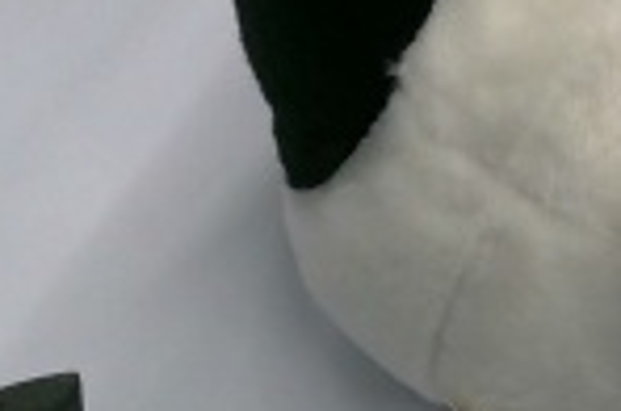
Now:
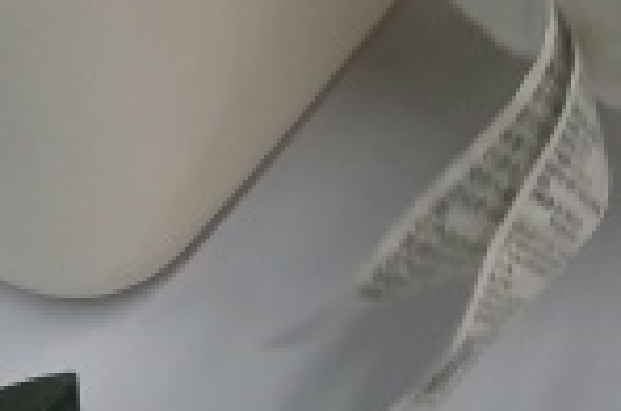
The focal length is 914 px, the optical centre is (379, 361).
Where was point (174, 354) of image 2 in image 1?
out of view
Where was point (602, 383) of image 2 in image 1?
out of view
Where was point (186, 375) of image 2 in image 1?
out of view
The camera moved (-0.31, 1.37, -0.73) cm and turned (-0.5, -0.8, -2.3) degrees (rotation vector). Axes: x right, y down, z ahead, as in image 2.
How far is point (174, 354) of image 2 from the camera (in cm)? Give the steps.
Match in image 1: out of view, so can't triangulate
Estimated depth ≈ 22.8 cm
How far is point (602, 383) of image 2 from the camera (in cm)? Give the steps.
Match in image 1: out of view, so can't triangulate
Estimated depth ≈ 22.8 cm
